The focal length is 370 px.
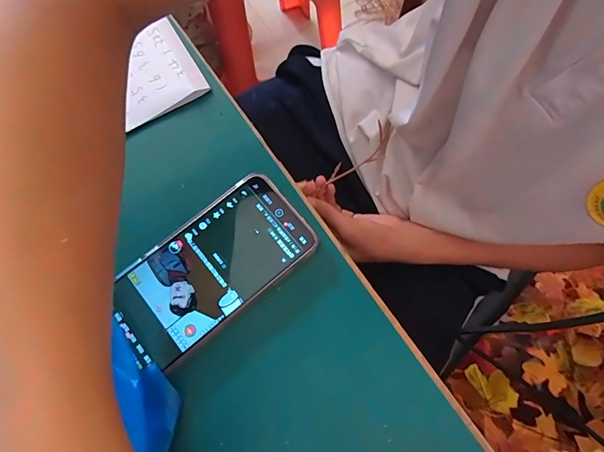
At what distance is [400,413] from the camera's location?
24.7cm

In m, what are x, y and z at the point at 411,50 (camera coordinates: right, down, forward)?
(0.113, -0.180, 0.379)

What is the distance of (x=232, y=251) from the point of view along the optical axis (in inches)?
10.68

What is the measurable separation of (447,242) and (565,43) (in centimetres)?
23.3

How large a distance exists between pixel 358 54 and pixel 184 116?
0.23 m

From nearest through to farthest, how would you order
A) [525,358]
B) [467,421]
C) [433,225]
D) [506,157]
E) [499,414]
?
[467,421] → [506,157] → [433,225] → [499,414] → [525,358]

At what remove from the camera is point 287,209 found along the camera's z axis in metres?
0.28

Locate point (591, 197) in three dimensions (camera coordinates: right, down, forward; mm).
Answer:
(211, -21, 265)

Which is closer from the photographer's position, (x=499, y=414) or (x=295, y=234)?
(x=295, y=234)

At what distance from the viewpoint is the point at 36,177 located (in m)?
0.15

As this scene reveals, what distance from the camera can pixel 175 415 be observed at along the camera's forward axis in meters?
0.24

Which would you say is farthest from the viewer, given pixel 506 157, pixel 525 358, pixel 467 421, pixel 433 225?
pixel 525 358

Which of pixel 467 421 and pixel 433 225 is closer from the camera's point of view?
pixel 467 421

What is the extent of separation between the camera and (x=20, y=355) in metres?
0.13

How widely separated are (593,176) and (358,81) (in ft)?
0.87

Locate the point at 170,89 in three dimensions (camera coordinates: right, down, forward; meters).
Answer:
(-0.110, -0.114, 0.312)

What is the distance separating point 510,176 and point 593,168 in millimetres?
61

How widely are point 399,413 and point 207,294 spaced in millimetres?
156

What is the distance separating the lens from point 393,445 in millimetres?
236

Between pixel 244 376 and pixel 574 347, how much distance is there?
2.359ft

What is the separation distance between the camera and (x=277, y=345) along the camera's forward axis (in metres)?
0.28

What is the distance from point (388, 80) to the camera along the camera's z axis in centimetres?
41.4
